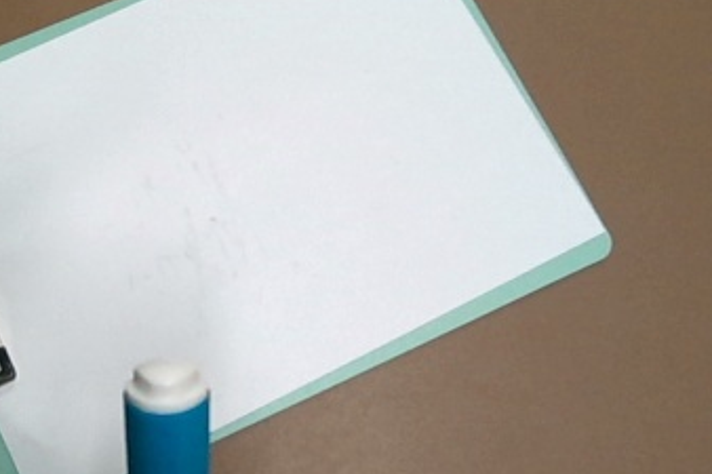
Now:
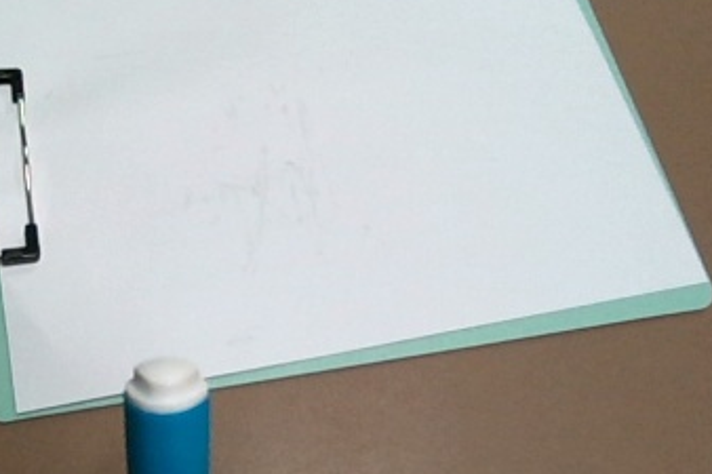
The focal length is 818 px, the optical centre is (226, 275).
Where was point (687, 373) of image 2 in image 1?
[598, 322]
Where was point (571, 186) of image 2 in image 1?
[470, 170]
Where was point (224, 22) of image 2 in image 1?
[117, 88]
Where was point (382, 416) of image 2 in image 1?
[346, 433]
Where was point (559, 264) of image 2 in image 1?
[472, 250]
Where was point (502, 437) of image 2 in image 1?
[451, 423]
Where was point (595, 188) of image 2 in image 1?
[491, 166]
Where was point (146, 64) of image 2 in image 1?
[56, 154]
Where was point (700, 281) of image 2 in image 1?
[597, 232]
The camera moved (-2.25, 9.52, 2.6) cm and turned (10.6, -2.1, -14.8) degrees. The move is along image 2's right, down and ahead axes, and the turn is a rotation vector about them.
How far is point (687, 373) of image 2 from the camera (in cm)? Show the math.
Match in image 1: (598, 322)
Lens distortion: small
With the camera's turn undone = (598, 322) rotated by (-10.6, 2.1, 14.8) degrees = (604, 582)
Parallax in y = 582 − 373 = 209 px
Pixels from centre = 582 − 275 = 307 px
Depth = (focal length × move down − pixels from centre × move ahead) ÷ parallax = (818 × 9.52 − 307 × 2.6) ÷ 209 = (7787.36 − 798.2) ÷ 209 = 6989.16 ÷ 209 = 33.4 cm
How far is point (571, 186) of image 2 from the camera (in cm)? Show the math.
Match in image 1: (470, 170)
Lens distortion: small
With the camera's turn undone = (470, 170) rotated by (-10.6, 2.1, 14.8) degrees = (502, 390)
Parallax in y = 390 − 186 = 204 px
Pixels from centre = 390 − 275 = 115 px
Depth = (focal length × move down − pixels from centre × move ahead) ÷ parallax = (818 × 9.52 − 115 × 2.6) ÷ 204 = (7787.36 − 299) ÷ 204 = 7488.36 ÷ 204 = 36.7 cm
